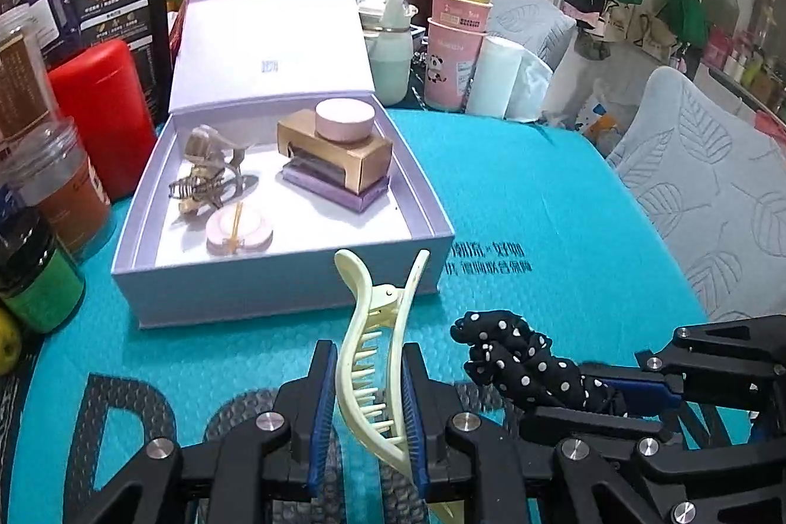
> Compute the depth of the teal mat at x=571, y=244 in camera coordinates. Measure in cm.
31.5 cm
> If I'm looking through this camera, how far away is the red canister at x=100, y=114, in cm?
24.7 cm
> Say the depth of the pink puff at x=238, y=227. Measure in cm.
27.3 cm
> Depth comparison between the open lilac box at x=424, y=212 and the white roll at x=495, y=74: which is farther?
the white roll
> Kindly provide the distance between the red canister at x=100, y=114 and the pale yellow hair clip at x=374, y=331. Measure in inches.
12.4 in
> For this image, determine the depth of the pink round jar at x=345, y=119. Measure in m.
0.273 m
